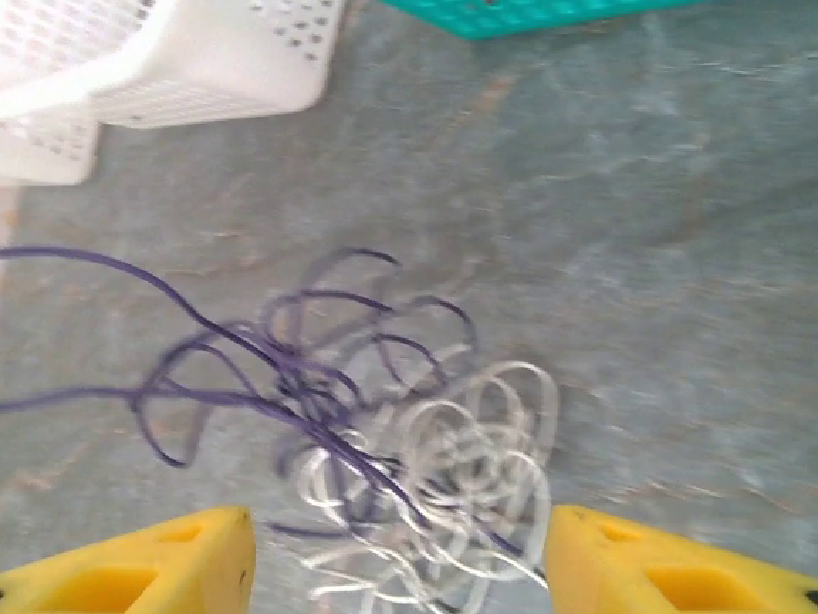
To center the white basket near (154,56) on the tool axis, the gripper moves 3.5 in to the left and 2.8 in up.
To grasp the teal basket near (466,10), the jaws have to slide right.
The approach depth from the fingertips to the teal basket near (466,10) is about 6.4 in.
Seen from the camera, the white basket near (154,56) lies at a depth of 7.8 in.
